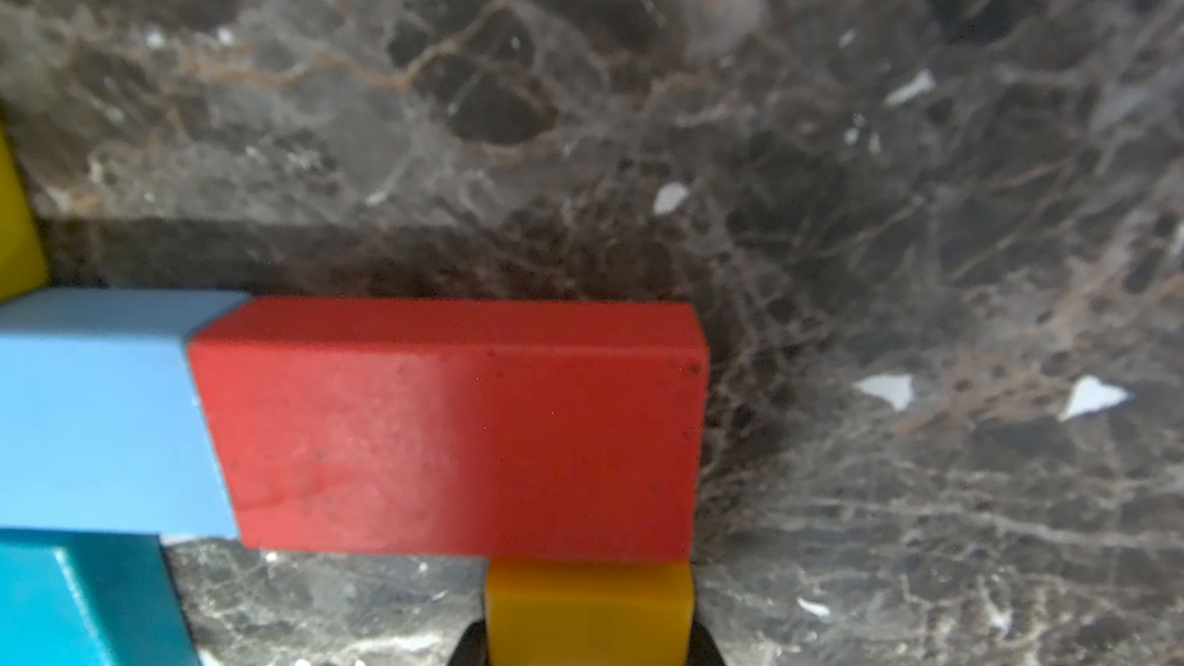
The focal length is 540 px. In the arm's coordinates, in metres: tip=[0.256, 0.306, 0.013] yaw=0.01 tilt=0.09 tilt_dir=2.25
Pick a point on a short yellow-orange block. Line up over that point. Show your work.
Short yellow-orange block: pixel (588, 637)
Going straight down, the gripper lands at: (584, 636)
Gap right in the picture ≈ 0.001 m
Gap up in the picture ≈ 0.015 m
Picture right, in the arm's axes = (cos(yaw), sin(yaw)) = (cos(0.01), sin(0.01)) = (1.000, 0.010)
Picture up, in the arm's axes = (-sin(yaw), cos(yaw)) = (-0.010, 1.000)
Move = gap right × picture right + gap up × picture up = 0.001 × (1.000, 0.010) + 0.015 × (-0.010, 1.000) = (0.001, 0.015) m
New position = tip + move = (0.256, 0.306) + (0.001, 0.015) = (0.257, 0.321) m
Distance to move = √(0.001² + 0.015²) = 0.015 m
Already lined up (within 0.02 m)? 0.015 < 0.02, so yes
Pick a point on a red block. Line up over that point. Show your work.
Red block: pixel (461, 429)
Going straight down, the gripper lands at: (584, 636)
Gap right in the picture ≈ -0.015 m
Gap up in the picture ≈ 0.048 m
Picture right, in the arm's axes = (cos(yaw), sin(yaw)) = (cos(0.01), sin(0.01)) = (1.000, 0.010)
Picture up, in the arm's axes = (-sin(yaw), cos(yaw)) = (-0.010, 1.000)
Move = gap right × picture right + gap up × picture up = -0.015 × (1.000, 0.010) + 0.048 × (-0.010, 1.000) = (-0.015, 0.048) m
New position = tip + move = (0.256, 0.306) + (-0.015, 0.048) = (0.241, 0.354) m
Distance to move = √((-0.015)² + 0.048²) = 0.050 m
Already lined up (within 0.02 m)? 0.050 ≥ 0.02, so no
